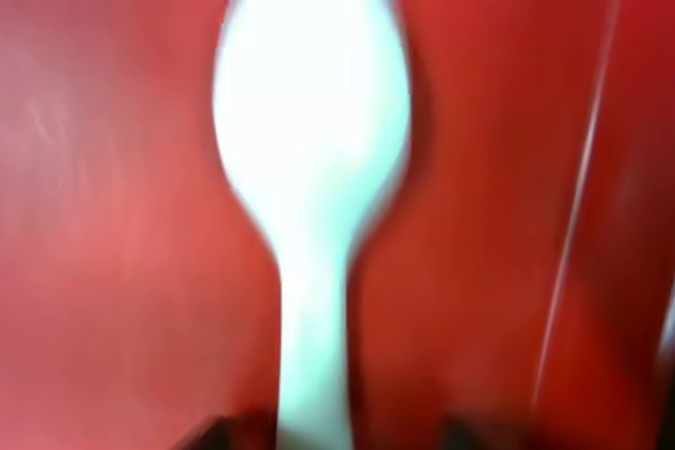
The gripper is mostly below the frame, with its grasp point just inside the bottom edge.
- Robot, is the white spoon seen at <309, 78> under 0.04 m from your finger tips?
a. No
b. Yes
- a
